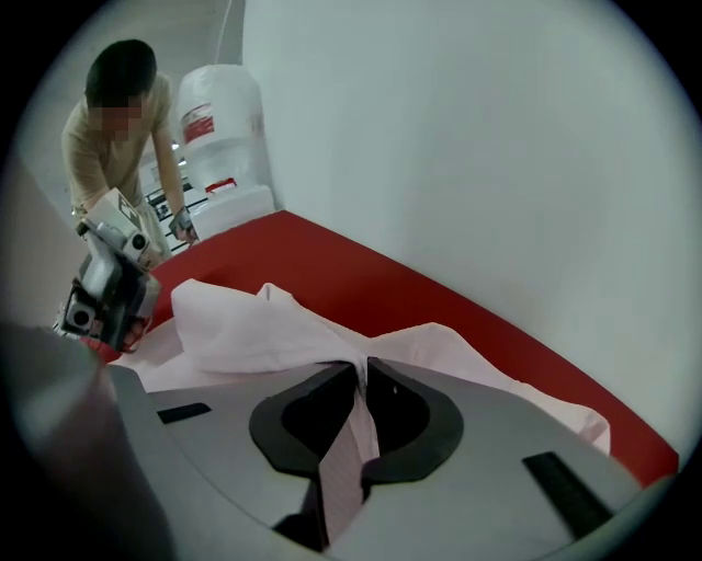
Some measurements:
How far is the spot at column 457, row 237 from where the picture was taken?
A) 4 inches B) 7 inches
B
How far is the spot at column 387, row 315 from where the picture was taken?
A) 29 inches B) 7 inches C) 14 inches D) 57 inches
B
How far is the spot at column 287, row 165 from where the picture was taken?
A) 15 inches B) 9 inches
A
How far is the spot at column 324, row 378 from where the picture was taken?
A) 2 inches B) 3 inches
B
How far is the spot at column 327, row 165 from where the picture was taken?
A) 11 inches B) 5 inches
A
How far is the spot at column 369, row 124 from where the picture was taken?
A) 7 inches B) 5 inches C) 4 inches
A
